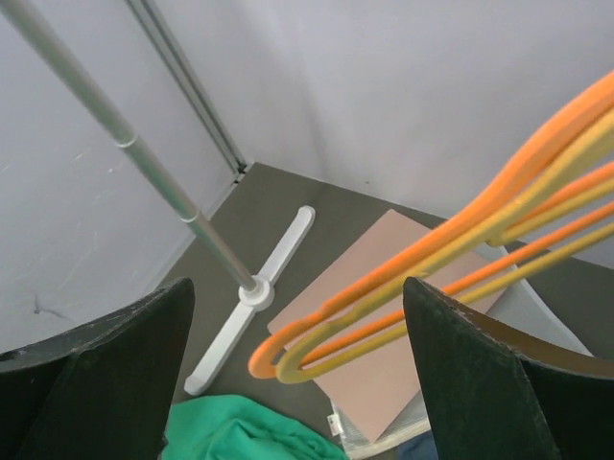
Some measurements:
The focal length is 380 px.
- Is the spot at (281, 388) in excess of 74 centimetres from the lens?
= no
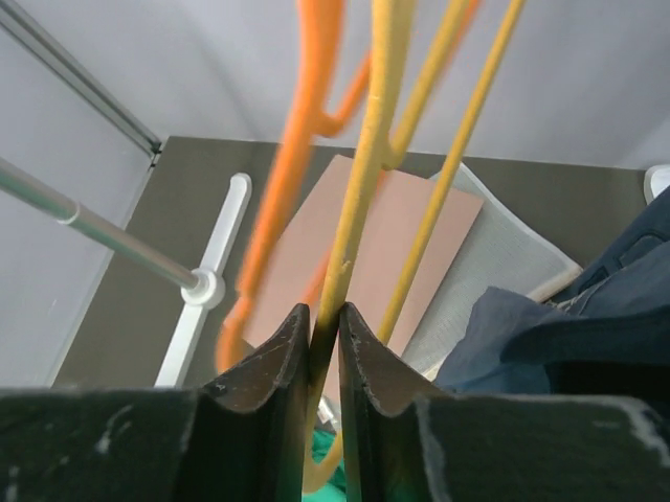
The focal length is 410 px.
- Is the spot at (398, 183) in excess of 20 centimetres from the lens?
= yes
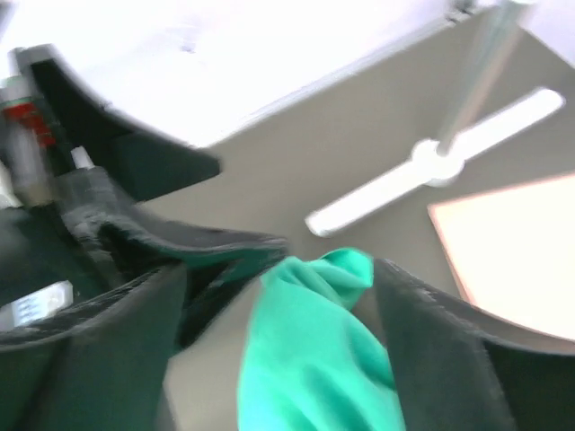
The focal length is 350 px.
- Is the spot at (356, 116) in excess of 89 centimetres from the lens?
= no
